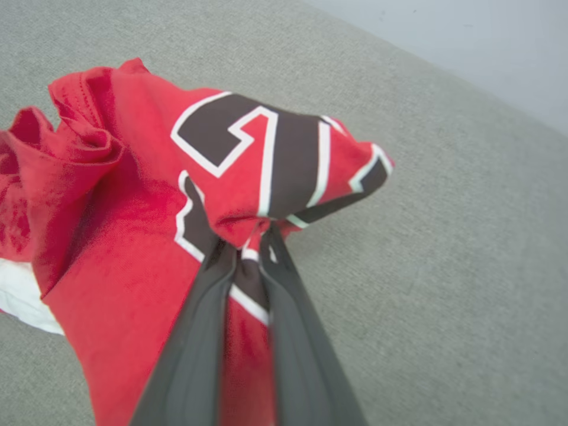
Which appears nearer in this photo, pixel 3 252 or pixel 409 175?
pixel 3 252

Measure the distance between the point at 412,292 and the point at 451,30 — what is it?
1.325 ft

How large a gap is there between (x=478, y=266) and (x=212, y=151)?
0.209m

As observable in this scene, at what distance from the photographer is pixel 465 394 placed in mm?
183

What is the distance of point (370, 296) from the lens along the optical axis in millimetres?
192

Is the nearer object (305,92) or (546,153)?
(305,92)

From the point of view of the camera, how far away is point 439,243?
21.6 centimetres

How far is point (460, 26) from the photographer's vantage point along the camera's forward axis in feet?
1.342

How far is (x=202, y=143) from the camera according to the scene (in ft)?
0.298

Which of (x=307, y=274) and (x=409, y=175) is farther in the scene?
(x=409, y=175)

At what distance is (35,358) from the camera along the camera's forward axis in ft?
0.499

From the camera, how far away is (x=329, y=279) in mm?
191

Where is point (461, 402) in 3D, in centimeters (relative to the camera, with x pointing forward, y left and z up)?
(18.1, -10.5, -11.2)

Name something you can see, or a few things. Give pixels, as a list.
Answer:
- garment (127,194)

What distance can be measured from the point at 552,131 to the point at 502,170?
0.362ft

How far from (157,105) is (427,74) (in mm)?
298

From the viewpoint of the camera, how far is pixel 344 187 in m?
0.087

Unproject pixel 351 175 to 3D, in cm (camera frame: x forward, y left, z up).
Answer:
(8.7, -1.9, 1.1)
